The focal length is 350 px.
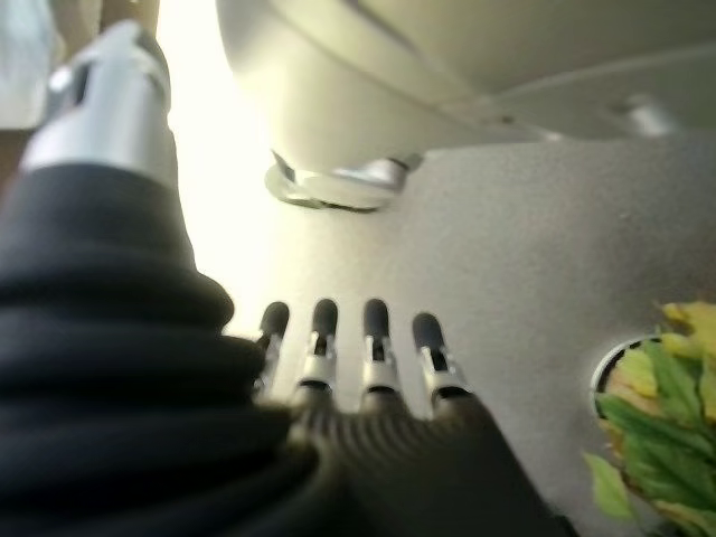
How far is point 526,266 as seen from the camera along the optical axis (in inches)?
22.76

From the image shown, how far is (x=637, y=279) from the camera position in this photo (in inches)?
22.99

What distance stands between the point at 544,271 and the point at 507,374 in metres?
0.180

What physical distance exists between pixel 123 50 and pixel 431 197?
521 mm

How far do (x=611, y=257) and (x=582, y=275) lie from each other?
5.3cm

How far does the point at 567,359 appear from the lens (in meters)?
0.589

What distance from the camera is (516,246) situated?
57.5 centimetres

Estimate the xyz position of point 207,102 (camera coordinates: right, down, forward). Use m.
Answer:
(-0.183, -0.201, 0.505)

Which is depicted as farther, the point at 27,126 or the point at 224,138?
the point at 224,138

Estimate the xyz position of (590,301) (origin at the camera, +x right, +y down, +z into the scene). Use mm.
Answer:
(410, 93, 585)

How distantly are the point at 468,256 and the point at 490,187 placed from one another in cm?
11.5

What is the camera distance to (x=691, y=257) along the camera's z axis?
1.921 feet

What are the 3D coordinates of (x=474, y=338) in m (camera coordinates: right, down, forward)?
(0.227, 0.154, 0.584)

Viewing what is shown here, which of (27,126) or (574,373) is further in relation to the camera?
(574,373)

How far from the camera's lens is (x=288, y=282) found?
0.548 metres

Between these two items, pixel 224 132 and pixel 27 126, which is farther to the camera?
pixel 224 132

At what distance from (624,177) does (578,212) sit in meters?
0.089

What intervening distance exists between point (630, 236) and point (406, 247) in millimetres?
357

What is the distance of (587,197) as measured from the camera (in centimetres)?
57.5

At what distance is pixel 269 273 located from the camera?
21.37 inches

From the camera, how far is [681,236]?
583mm
